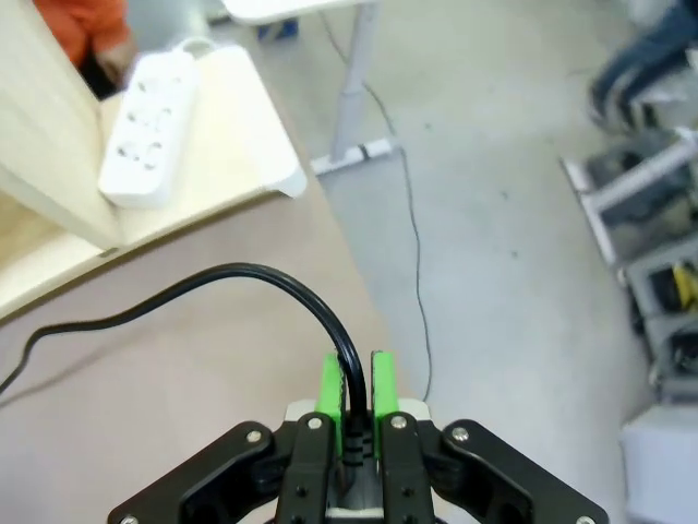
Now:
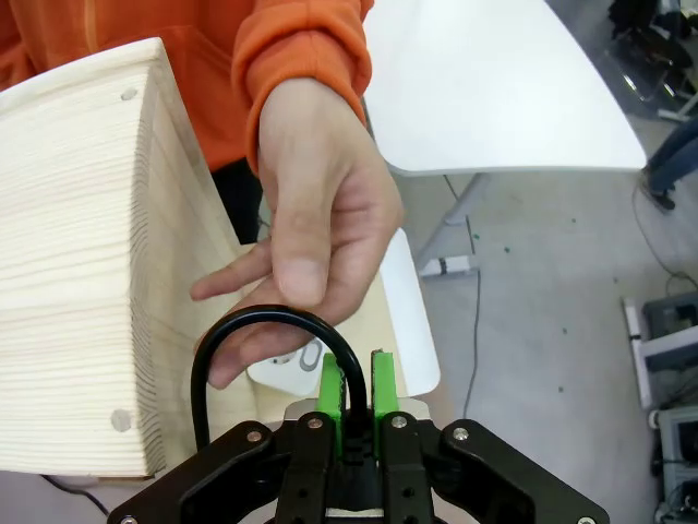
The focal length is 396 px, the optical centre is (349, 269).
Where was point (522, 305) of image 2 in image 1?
[455, 175]
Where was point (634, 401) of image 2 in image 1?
[596, 256]
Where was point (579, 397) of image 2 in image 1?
[536, 259]
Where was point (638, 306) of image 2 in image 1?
[579, 161]
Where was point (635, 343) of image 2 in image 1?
[584, 199]
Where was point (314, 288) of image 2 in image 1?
out of view
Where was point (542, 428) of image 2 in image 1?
[504, 294]
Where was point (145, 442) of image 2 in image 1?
out of view
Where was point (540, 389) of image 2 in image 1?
[492, 255]
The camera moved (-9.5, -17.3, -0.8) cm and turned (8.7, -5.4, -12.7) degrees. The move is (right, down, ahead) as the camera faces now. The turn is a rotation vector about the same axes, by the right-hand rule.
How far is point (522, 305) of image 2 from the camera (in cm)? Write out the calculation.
In image 1: (455, 175)
Lens distortion: too large to triangulate
Depth by eye ≈ 149.1 cm
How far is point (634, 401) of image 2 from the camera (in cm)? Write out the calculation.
In image 1: (596, 256)
Lens distortion: too large to triangulate
Depth by eye ≈ 138.4 cm
